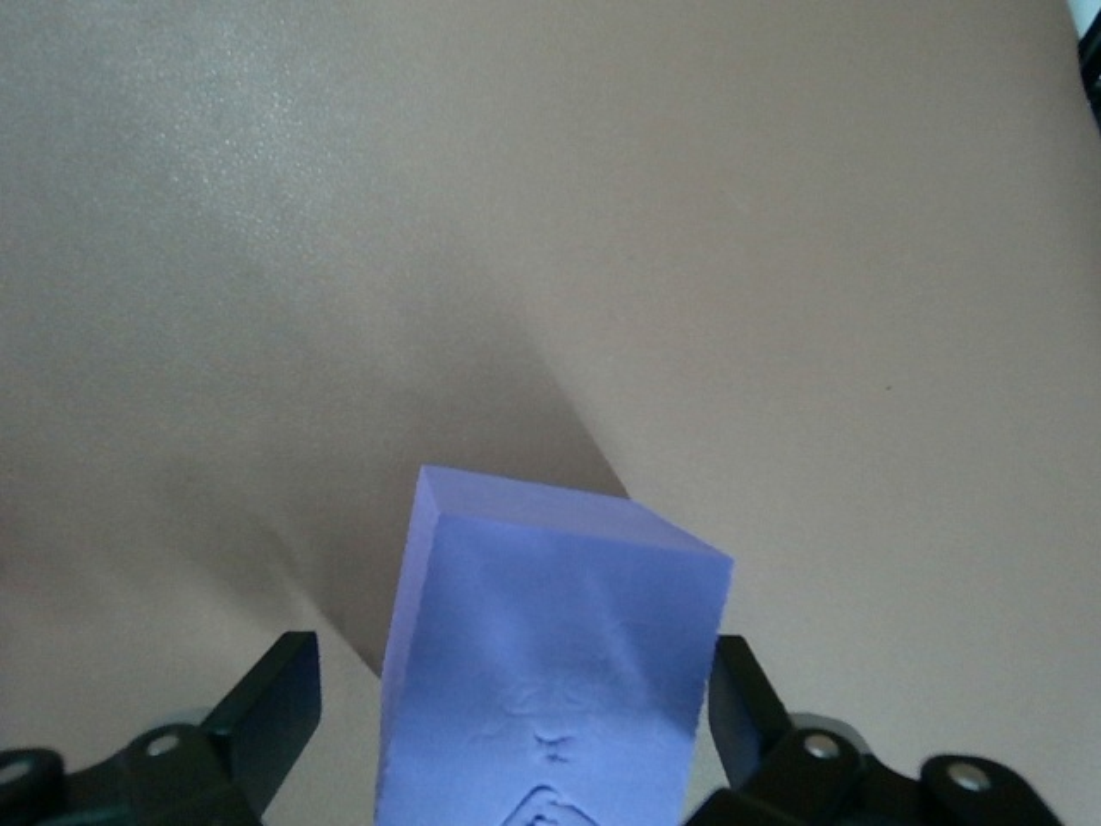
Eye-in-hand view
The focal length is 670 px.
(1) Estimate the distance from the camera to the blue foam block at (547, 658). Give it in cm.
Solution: 12.4 cm
